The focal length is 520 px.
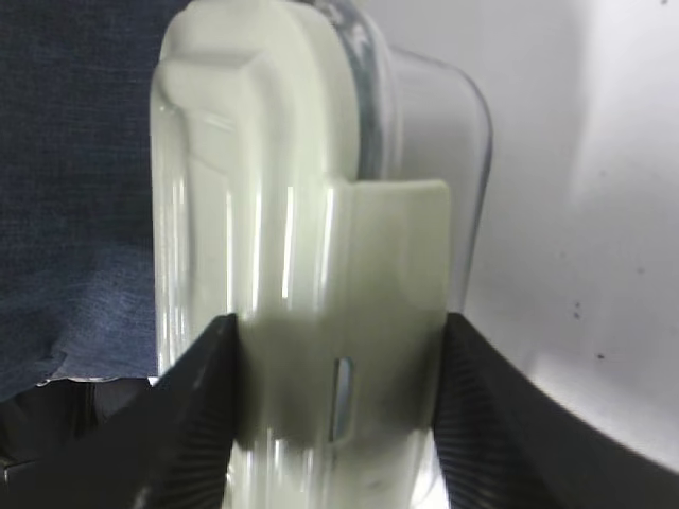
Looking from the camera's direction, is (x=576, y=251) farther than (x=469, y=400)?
Yes

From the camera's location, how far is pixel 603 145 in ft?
0.38

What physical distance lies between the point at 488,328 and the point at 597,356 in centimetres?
3.0

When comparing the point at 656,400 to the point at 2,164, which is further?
the point at 2,164

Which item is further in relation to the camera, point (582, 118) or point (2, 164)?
point (2, 164)

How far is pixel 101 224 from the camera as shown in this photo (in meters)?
0.20

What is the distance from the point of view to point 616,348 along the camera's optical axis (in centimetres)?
11.8

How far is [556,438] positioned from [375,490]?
0.162ft

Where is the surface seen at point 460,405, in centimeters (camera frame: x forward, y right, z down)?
(9.1, 2.1, 3.0)

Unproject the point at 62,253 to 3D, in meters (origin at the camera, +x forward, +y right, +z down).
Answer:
(0.195, -0.104, 0.007)

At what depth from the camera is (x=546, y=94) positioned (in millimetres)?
126

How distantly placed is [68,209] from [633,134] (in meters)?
0.18

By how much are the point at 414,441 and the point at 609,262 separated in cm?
5.9

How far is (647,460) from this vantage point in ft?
0.21

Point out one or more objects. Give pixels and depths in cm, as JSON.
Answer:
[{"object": "lunch box", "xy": [276, 211], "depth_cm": 9.5}]

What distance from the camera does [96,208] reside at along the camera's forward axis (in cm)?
19.4

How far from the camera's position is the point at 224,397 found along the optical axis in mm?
94

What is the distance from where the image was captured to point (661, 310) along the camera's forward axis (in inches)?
4.31
